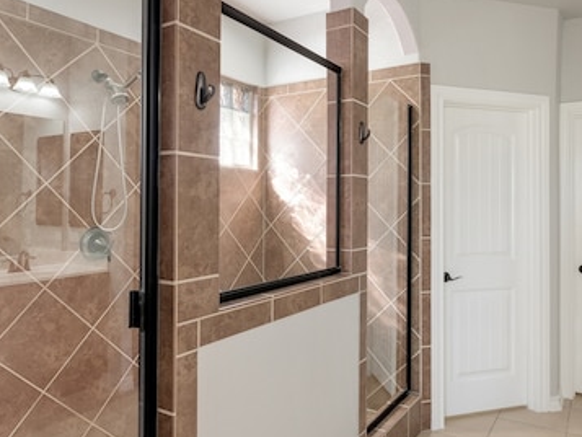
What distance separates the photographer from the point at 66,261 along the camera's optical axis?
83.6 inches

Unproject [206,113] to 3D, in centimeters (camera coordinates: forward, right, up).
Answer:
(135, -23, 29)

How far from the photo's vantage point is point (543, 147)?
9.78ft

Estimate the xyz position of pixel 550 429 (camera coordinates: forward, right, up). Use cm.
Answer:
(276, 152, -124)

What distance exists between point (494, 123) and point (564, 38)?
2.78ft

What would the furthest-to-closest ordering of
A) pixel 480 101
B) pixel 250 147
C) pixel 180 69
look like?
pixel 480 101, pixel 250 147, pixel 180 69

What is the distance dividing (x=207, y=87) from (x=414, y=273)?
1.88m

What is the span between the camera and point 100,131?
2014 mm

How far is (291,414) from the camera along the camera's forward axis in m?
1.67

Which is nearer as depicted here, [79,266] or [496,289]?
[79,266]

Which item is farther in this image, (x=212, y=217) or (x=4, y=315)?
(x=4, y=315)

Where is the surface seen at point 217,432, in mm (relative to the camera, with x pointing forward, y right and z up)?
(1392, -201, -600)

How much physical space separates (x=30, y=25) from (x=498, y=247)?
2.75m

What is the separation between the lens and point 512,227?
9.97 feet

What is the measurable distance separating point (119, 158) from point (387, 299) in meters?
1.71

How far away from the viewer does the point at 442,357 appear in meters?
2.86

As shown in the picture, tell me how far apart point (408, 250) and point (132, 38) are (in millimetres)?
1911

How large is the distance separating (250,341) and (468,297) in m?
1.94

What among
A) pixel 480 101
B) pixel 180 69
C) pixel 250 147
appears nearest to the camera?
pixel 180 69

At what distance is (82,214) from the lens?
207cm

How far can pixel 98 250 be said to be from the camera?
2.04 metres

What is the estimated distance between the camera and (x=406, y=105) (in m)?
2.80
